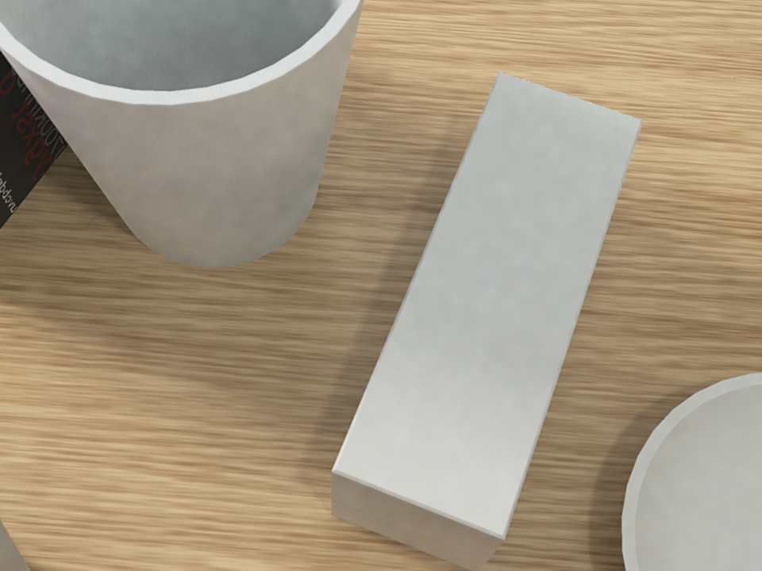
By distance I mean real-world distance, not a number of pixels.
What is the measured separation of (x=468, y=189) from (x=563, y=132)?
1.16 inches

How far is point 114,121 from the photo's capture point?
0.649 ft

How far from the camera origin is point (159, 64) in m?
0.28

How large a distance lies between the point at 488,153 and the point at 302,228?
6.3 cm

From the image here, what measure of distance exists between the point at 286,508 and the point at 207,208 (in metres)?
0.08

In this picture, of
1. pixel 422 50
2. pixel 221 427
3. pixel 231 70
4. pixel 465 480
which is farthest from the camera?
pixel 422 50

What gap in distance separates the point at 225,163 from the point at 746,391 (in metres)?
0.14

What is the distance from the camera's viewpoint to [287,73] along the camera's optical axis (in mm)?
194

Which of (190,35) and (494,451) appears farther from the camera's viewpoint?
(190,35)

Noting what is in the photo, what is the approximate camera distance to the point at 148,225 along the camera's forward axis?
10.10 inches

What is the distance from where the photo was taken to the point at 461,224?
0.788ft

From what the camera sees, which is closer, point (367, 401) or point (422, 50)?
point (367, 401)

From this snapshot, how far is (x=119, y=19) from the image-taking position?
0.861 feet

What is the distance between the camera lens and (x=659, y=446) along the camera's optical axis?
241 mm

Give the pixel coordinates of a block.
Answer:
[485,326]

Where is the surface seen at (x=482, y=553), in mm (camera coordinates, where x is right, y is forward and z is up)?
(23, 228, -60)

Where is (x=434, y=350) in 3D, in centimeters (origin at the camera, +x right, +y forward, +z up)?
(1.2, 22.6, -1.4)

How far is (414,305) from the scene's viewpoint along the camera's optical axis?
0.23 metres
